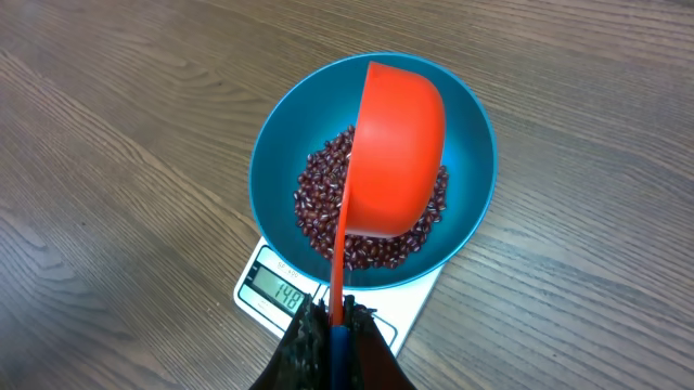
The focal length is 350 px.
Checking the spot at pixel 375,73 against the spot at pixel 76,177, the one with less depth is the spot at pixel 375,73.
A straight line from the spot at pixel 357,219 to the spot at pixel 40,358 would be 46 centimetres long.
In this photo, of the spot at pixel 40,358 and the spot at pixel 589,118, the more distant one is the spot at pixel 40,358.
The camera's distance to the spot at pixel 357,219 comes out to 11 centimetres.
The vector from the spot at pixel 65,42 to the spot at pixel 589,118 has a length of 70 centimetres.
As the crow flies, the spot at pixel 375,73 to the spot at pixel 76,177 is 49 centimetres.
